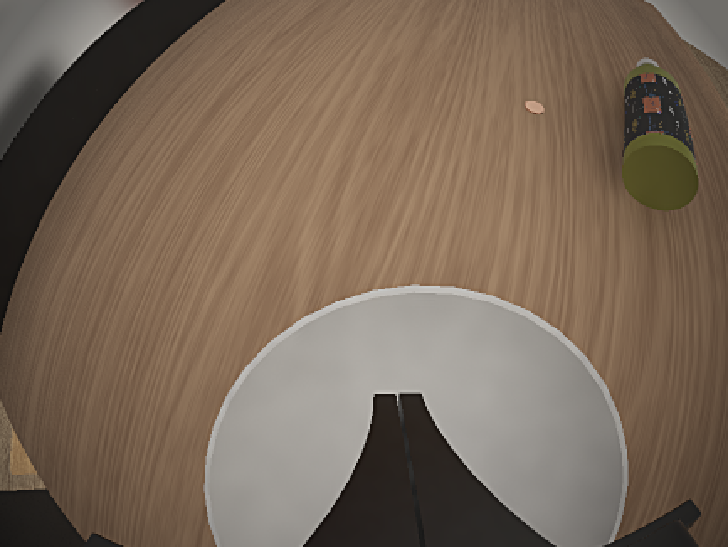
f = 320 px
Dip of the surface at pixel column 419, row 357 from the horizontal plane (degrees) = 41°
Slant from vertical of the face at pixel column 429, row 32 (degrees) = 90°
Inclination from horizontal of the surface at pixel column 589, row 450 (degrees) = 62°
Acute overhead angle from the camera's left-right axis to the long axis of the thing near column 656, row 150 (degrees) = 59°
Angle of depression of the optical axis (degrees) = 66°
